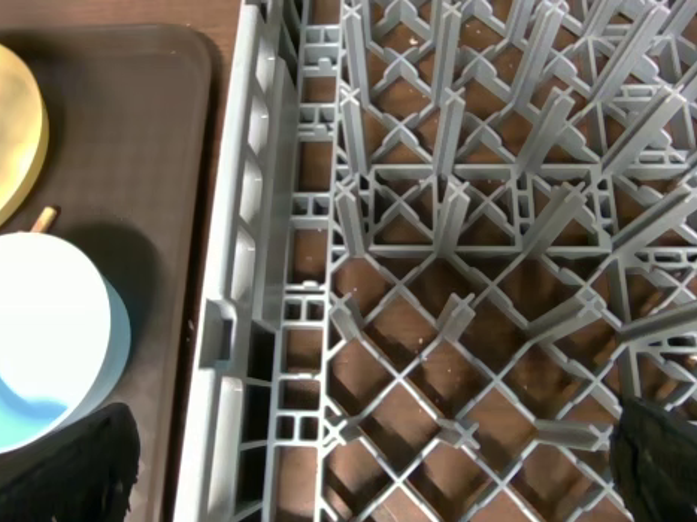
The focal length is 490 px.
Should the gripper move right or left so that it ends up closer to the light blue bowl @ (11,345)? Left
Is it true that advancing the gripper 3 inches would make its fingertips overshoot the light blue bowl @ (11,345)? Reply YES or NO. NO
